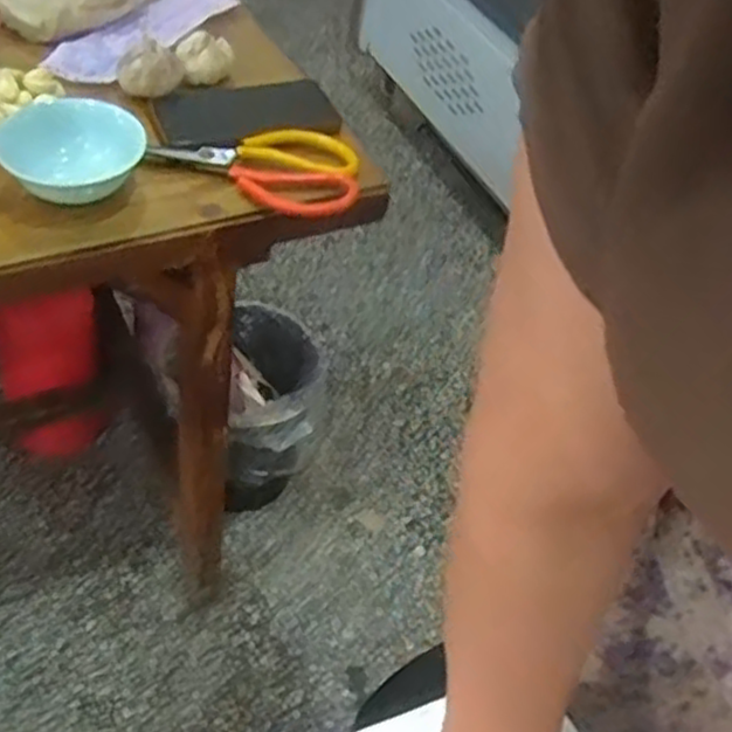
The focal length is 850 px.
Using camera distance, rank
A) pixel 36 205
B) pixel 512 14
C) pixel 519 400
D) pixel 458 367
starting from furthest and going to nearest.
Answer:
pixel 512 14
pixel 458 367
pixel 36 205
pixel 519 400

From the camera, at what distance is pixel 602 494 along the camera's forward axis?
0.36 meters

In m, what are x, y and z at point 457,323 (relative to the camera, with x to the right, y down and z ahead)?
(0.179, -0.085, 1.729)

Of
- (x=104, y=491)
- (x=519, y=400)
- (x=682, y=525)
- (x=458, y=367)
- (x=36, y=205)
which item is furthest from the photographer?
(x=458, y=367)

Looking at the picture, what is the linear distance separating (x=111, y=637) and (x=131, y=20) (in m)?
0.82

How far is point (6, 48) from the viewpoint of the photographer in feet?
2.50

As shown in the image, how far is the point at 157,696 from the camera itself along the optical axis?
1.12 m

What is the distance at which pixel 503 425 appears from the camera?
1.183 feet

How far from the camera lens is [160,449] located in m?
1.33

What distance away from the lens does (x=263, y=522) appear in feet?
4.38

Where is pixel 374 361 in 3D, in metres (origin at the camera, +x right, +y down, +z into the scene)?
(0.013, -0.007, 1.633)

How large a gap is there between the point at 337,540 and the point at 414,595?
144 millimetres

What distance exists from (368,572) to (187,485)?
0.44m

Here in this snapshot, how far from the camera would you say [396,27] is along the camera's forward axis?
199.6cm

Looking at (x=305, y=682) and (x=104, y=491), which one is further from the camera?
(x=104, y=491)

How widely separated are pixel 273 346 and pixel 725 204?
1142 mm

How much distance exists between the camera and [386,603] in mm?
1286

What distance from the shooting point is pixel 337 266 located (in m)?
1.81

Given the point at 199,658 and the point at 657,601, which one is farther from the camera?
the point at 199,658

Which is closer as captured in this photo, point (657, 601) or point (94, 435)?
point (657, 601)

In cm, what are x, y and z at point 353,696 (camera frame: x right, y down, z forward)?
(-1.9, 45.9, 117.8)

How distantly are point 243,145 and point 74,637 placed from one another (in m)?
0.79

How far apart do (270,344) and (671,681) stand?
2.944ft
